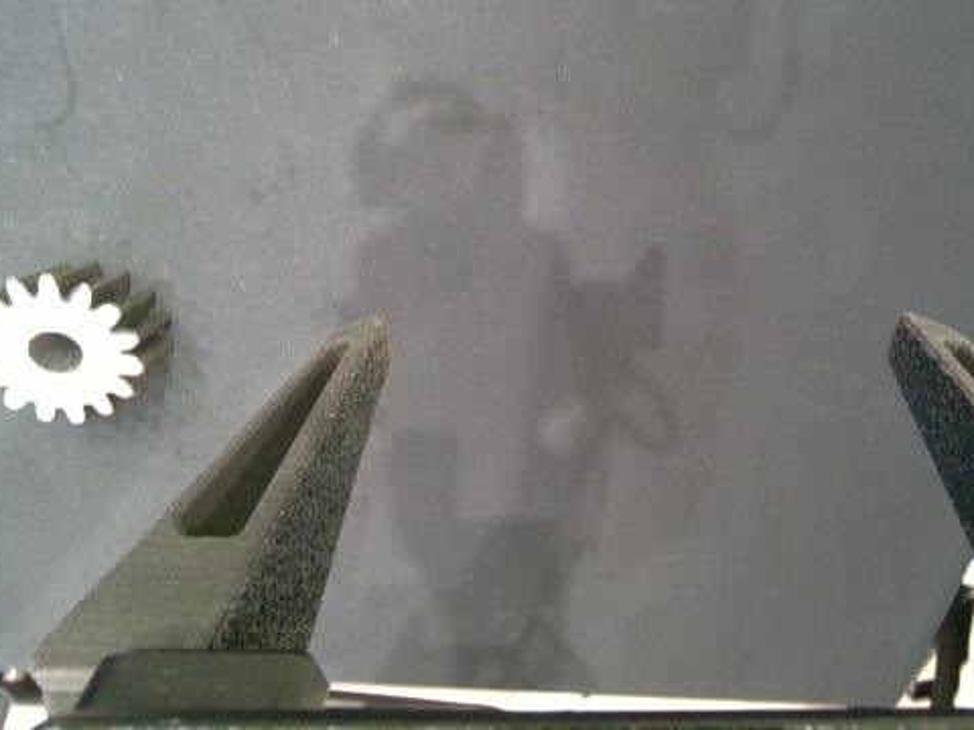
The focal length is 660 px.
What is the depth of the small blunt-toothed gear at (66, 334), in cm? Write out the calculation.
Actual size ≈ 4.8 cm
Edges: (48, 269), (87, 408)
Size in pixels = √((87 − 48)² + (408 − 269)²) = 144 px
Depth = focal length × actual size / size in pixels = 660 × 4.8 / 144 = 22.0 cm
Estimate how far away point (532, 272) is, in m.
0.271
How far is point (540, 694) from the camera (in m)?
0.345
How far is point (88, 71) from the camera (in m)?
0.218
